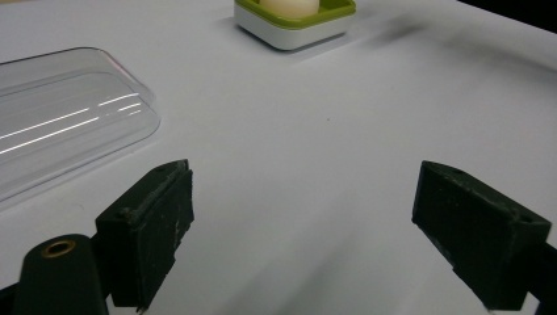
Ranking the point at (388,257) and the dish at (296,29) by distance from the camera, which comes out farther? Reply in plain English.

Farther: the dish at (296,29)

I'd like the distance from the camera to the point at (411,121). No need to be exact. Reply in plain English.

Looks like 26 centimetres.

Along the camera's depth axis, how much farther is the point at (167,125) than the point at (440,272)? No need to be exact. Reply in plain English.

The point at (167,125) is 5 centimetres farther back.

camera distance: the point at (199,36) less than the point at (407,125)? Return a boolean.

false

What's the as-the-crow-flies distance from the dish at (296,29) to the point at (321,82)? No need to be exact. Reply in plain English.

Just about 6 centimetres.

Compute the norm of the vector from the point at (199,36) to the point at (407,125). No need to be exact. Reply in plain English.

~23 centimetres

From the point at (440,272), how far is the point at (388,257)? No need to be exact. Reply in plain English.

Estimated: 3 centimetres.

